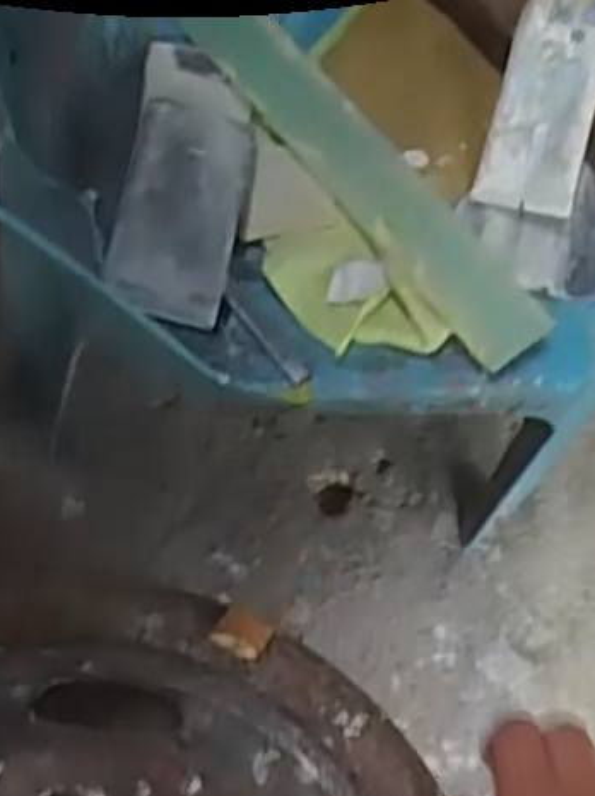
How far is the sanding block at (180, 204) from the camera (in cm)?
67.3
